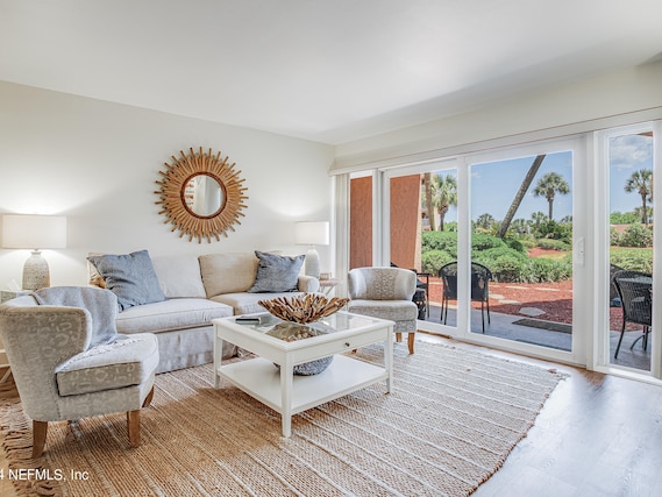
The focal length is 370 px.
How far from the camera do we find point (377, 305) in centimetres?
341

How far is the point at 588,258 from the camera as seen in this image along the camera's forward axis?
3.07m

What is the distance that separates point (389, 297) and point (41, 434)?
9.16ft

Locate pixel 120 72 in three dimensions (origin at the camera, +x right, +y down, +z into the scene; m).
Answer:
(-1.64, -1.37, 2.92)

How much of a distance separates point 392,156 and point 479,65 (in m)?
1.76

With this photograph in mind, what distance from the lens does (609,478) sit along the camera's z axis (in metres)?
1.65

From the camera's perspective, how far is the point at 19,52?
262cm

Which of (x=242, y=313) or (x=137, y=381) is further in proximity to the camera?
(x=242, y=313)

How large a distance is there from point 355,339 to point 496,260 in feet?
6.95

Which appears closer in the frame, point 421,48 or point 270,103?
point 421,48

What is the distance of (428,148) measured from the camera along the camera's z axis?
4078 mm

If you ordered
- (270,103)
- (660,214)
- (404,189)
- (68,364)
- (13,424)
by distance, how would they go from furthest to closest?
(404,189) → (270,103) → (660,214) → (13,424) → (68,364)

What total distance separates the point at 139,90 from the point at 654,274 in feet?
14.4

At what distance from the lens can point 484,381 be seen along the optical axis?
2.77 meters

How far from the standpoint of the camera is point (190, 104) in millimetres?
3629

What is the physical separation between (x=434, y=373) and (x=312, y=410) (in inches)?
44.1

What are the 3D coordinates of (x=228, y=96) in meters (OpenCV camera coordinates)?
(-0.94, -1.40, 3.42)

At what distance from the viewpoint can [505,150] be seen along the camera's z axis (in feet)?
11.9

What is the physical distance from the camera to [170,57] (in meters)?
2.67

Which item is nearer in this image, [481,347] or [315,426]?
[315,426]

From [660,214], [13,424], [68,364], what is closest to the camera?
[68,364]

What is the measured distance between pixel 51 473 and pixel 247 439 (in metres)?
0.87

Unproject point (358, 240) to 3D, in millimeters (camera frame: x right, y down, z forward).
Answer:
(385, -112, 5094)
